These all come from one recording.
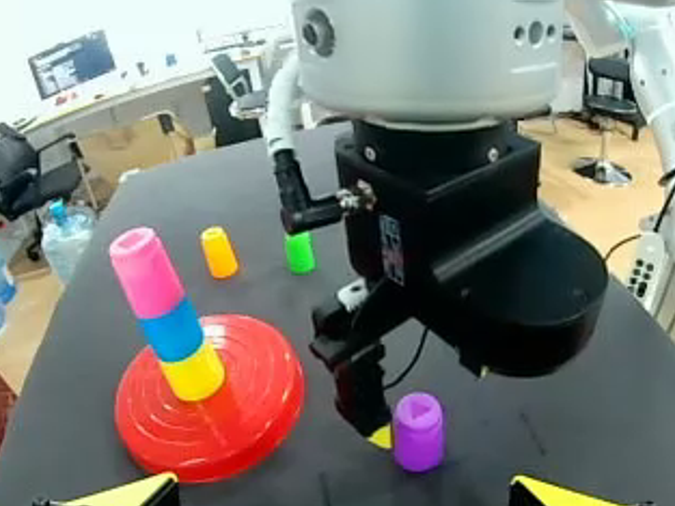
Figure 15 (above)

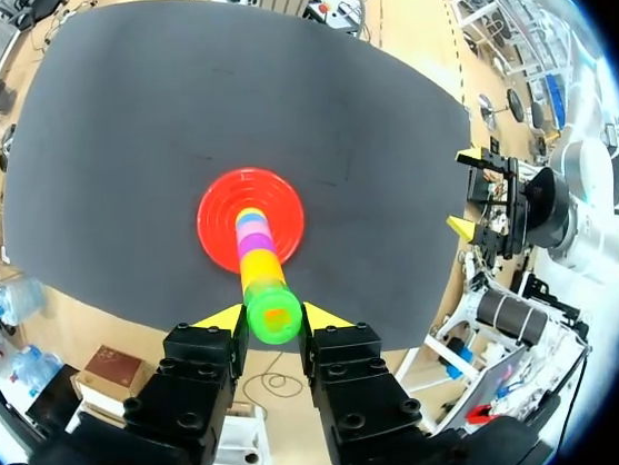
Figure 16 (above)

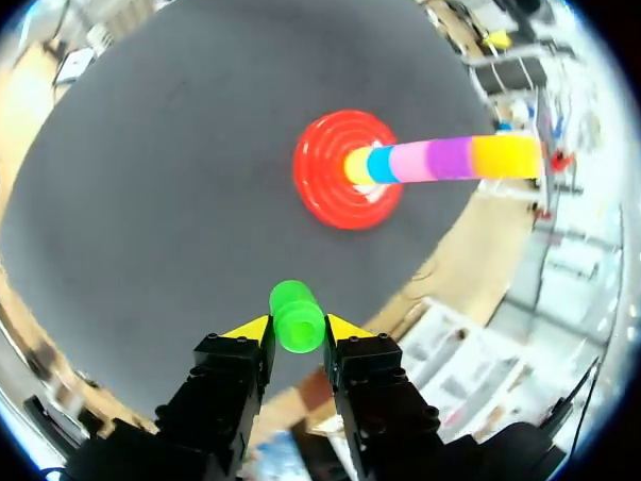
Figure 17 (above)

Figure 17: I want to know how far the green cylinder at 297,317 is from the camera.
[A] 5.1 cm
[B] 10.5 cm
[B] 10.5 cm
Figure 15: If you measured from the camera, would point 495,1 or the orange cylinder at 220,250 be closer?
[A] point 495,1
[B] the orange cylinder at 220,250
[A] point 495,1
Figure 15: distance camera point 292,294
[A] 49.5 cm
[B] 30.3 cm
[A] 49.5 cm
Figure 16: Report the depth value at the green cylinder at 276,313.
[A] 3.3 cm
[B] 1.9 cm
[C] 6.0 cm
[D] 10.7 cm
[D] 10.7 cm
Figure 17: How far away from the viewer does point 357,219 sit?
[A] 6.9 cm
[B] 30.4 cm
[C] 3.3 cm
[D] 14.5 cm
[B] 30.4 cm
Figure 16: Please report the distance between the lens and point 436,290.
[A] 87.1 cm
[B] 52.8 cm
[B] 52.8 cm
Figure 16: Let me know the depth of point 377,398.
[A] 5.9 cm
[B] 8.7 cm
[A] 5.9 cm
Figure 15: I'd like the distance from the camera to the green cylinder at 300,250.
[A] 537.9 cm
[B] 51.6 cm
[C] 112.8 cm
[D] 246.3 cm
[B] 51.6 cm
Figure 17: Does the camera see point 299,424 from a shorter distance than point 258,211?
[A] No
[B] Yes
[A] No
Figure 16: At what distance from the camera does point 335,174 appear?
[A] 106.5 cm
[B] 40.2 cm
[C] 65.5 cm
[B] 40.2 cm
